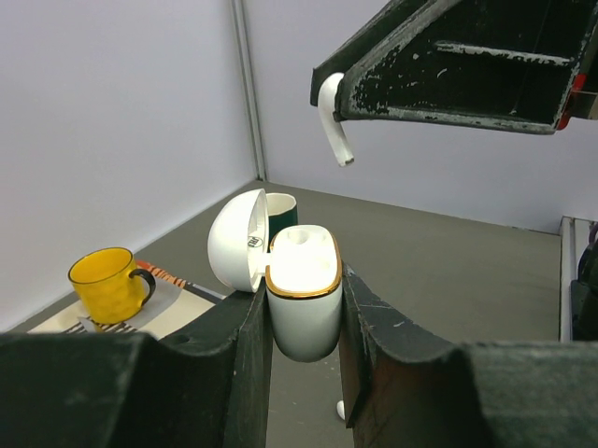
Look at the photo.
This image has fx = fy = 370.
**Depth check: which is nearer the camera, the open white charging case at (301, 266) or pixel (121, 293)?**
the open white charging case at (301, 266)

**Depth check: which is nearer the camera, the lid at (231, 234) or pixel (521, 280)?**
the lid at (231, 234)

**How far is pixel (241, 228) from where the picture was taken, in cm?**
10.7 centimeters

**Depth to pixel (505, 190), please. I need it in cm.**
72.9 centimeters

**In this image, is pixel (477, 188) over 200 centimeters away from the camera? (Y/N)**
N

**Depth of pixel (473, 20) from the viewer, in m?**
0.113 meters

